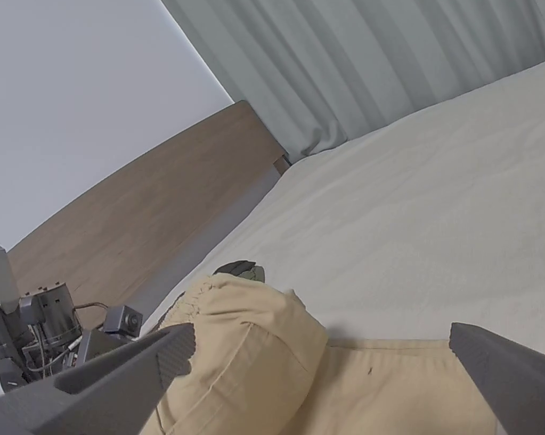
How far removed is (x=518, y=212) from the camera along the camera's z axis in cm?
29.9

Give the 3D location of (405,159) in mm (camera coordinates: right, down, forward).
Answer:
(371, -161, 706)

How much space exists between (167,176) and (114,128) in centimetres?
32.3

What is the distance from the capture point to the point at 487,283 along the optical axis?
265 mm

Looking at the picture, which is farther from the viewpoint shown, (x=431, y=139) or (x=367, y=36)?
(x=367, y=36)

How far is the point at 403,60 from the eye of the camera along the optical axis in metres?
0.92

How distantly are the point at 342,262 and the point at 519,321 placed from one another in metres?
0.33

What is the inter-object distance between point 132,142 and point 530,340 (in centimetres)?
136.5

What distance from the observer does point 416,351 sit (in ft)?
0.84

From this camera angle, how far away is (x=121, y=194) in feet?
3.38

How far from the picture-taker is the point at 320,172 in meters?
1.10

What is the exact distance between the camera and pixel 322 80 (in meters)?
1.18

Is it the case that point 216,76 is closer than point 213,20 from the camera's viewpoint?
No

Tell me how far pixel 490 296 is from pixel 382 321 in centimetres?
14.3

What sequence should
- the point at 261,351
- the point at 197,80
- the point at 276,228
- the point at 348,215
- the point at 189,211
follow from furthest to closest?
the point at 197,80, the point at 189,211, the point at 276,228, the point at 348,215, the point at 261,351

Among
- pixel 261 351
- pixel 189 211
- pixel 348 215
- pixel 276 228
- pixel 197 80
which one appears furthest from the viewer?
pixel 197 80

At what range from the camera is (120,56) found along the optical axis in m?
1.15

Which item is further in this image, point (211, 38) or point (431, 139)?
point (211, 38)

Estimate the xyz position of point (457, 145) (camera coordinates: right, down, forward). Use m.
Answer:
(0.449, -0.171, 0.565)

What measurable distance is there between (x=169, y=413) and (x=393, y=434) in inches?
7.92

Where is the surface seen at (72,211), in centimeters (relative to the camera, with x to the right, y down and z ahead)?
(-73.1, -0.8, 91.1)

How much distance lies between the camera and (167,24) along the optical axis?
4.365 feet

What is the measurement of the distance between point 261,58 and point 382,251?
1174mm
